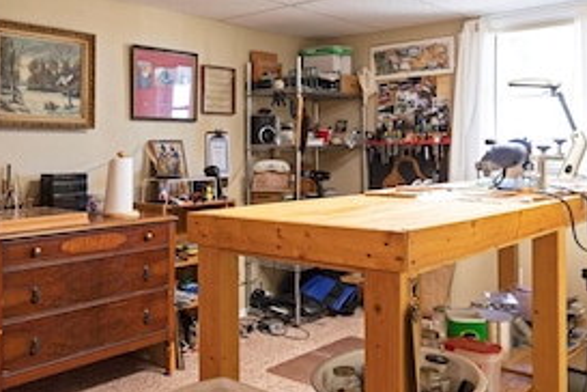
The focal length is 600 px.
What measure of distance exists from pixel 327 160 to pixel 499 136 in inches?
51.7

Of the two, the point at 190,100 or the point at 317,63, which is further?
the point at 317,63

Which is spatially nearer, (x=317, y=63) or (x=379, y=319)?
(x=379, y=319)

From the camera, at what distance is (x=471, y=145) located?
14.4 ft

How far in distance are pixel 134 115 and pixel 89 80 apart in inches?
15.9

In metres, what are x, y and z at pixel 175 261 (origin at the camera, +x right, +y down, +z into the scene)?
(-0.70, 0.37, 3.42)

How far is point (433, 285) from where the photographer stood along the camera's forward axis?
14.3 ft

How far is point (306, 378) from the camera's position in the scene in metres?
3.32

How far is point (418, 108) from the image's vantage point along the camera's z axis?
182 inches

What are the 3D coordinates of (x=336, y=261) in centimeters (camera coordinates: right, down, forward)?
(9, 15, 146)

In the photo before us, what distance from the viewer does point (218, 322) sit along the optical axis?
1734 mm

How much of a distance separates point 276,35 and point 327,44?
20.1 inches

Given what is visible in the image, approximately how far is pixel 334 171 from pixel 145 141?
1842 millimetres

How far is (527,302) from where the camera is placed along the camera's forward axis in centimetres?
302

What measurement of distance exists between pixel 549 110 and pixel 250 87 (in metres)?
1.97

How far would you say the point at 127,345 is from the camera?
304 centimetres

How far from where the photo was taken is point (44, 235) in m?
2.60

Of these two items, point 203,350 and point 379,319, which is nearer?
point 379,319

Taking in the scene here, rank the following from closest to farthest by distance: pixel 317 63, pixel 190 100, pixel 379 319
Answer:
1. pixel 379 319
2. pixel 190 100
3. pixel 317 63

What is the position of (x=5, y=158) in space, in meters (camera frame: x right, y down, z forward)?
(-1.54, -0.20, 2.95)

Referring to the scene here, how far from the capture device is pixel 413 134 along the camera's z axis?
181 inches

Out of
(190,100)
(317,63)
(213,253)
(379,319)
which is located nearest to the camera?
(379,319)

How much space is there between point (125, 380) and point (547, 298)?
2.03 m
